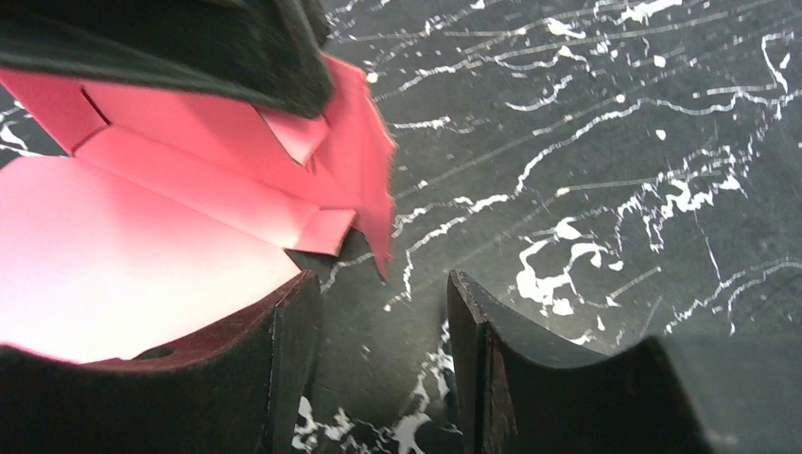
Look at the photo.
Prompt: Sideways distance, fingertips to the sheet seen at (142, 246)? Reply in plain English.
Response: The side-to-side move that centers the gripper on the sheet seen at (142, 246) is 10.5 centimetres left.

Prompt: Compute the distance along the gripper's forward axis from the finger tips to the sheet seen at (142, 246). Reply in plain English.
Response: Looking down the gripper's axis, the fingertips are behind the sheet seen at (142, 246) by 2.8 centimetres.

